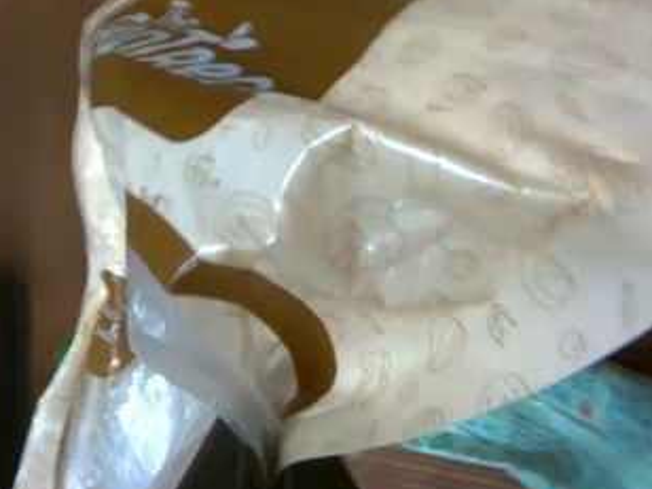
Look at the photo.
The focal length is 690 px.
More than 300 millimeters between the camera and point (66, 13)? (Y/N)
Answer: Y
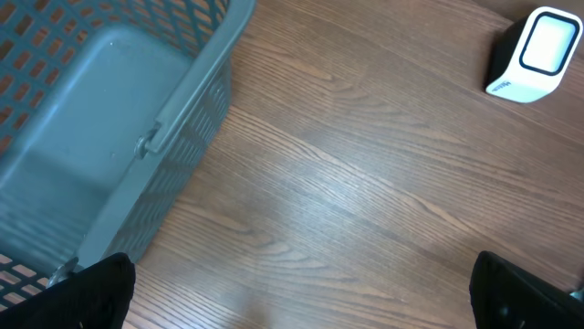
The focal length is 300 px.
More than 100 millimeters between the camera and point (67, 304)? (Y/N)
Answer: N
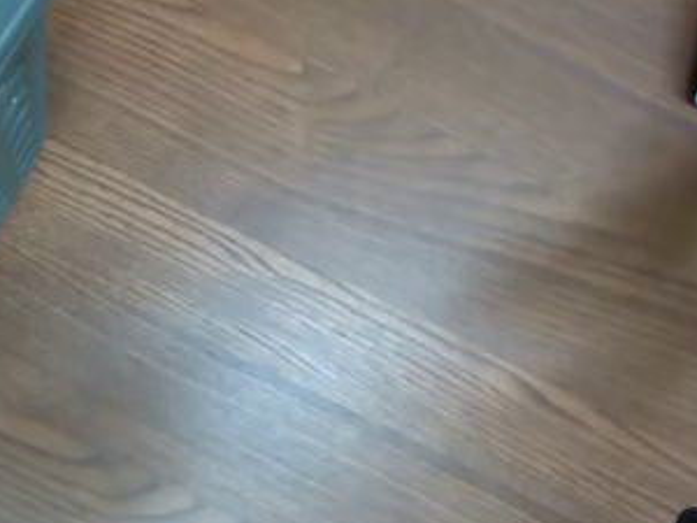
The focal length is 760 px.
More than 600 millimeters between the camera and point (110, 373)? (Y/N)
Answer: N
